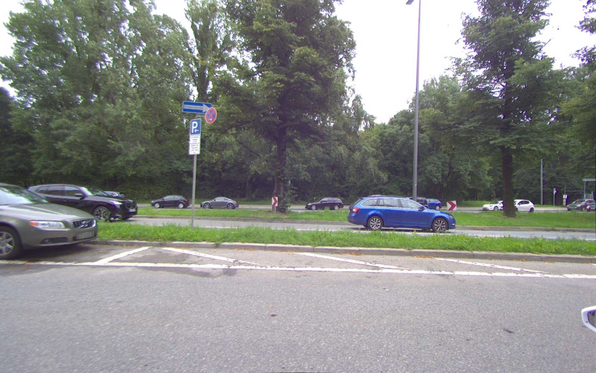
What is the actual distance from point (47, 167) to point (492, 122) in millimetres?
48071

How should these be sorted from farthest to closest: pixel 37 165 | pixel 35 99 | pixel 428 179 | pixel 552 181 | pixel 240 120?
pixel 552 181
pixel 428 179
pixel 37 165
pixel 35 99
pixel 240 120

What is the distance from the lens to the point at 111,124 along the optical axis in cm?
3670

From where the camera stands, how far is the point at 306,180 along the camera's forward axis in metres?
44.6

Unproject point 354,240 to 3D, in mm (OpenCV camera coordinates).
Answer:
(1353, 1242, 7637)

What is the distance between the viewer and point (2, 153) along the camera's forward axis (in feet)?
125

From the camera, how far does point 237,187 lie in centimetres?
5077

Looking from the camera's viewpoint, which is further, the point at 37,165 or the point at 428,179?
the point at 428,179

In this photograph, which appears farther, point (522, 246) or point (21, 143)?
point (21, 143)

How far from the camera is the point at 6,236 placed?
228 inches

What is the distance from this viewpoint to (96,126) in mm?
37615

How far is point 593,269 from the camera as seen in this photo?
599 centimetres

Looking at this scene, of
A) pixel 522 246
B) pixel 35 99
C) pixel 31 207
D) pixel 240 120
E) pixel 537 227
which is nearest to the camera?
pixel 31 207

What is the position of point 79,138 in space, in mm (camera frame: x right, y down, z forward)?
(-26764, -5836, 36958)

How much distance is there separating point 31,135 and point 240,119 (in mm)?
40089

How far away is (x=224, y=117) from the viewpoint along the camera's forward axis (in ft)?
61.5

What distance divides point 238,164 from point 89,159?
20.0m

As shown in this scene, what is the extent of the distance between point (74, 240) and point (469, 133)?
22.1m

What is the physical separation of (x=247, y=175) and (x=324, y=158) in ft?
41.8

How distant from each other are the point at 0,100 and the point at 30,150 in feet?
22.5

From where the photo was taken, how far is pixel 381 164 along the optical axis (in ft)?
160

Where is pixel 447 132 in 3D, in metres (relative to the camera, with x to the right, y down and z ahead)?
(11.78, -4.34, 24.42)

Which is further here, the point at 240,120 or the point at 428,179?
the point at 428,179
